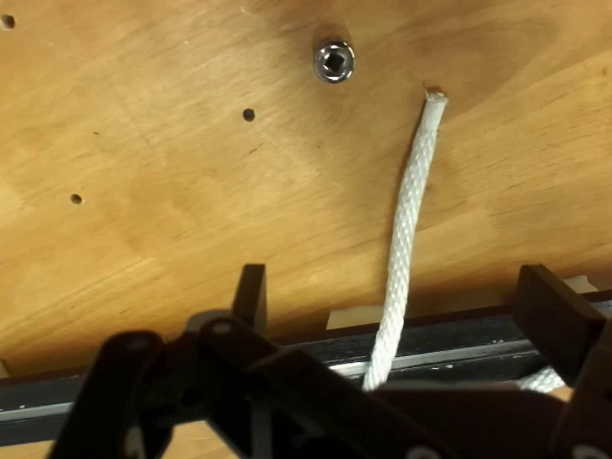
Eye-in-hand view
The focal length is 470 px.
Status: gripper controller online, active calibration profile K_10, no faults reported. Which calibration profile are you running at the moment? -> Profile K_10.
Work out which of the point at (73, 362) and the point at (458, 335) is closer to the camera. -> the point at (458, 335)
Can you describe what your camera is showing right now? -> I'm looking down at a wooden surface with a few small dark holes in it, with a white braided rope and a small shiny metal cylinder with a square hole on it. A black rail runs across the lower part of the view, and the dark fingers of my gripper are in the foreground at the bottom.
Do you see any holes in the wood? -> Yes, a few small ones.
